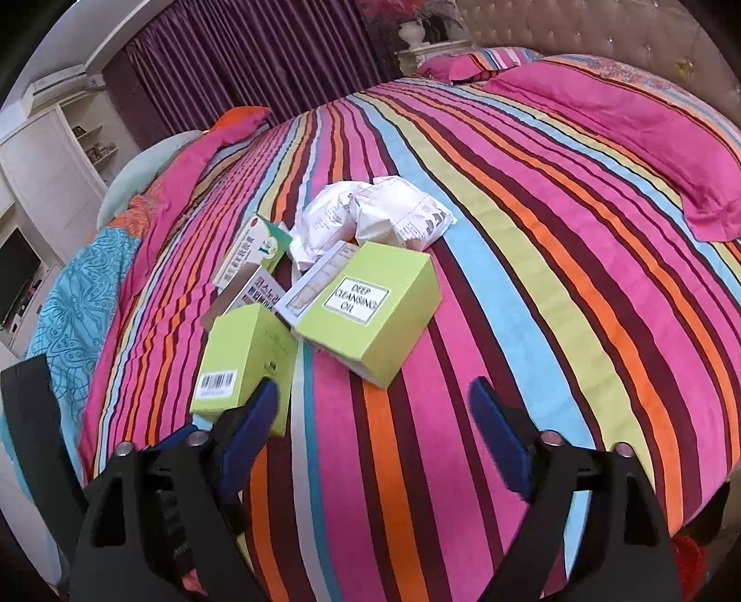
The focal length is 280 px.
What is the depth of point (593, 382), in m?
0.133
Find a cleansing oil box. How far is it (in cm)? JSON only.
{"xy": [371, 310], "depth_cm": 16.5}
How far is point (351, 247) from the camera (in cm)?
23.5
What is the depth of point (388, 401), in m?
0.176
